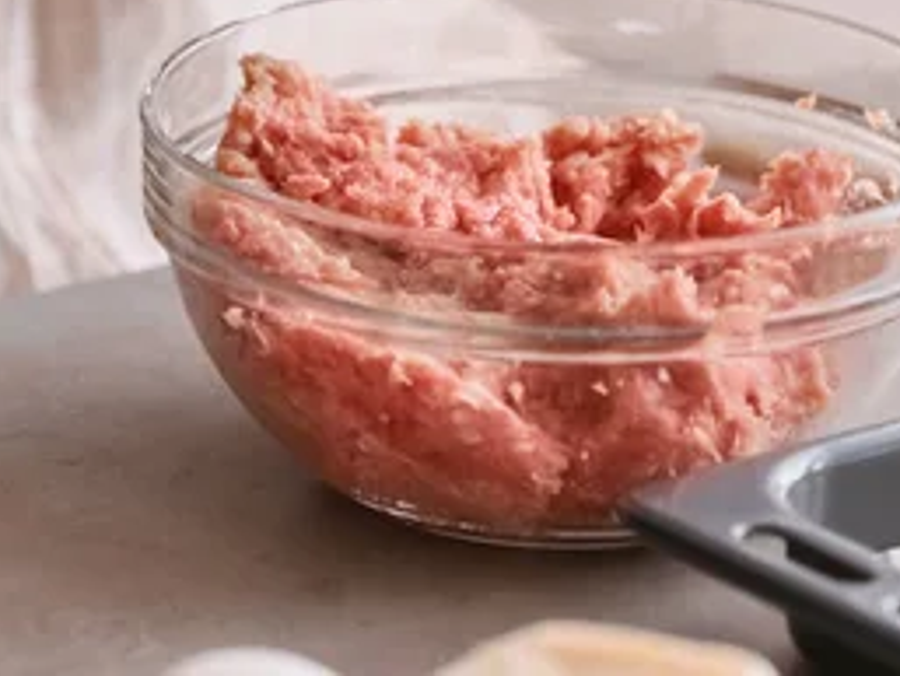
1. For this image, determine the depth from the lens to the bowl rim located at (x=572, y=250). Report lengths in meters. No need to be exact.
about 1.05 m
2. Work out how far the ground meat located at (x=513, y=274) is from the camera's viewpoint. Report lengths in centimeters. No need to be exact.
about 106 cm
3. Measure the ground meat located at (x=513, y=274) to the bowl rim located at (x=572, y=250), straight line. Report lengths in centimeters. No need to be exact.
about 2 cm
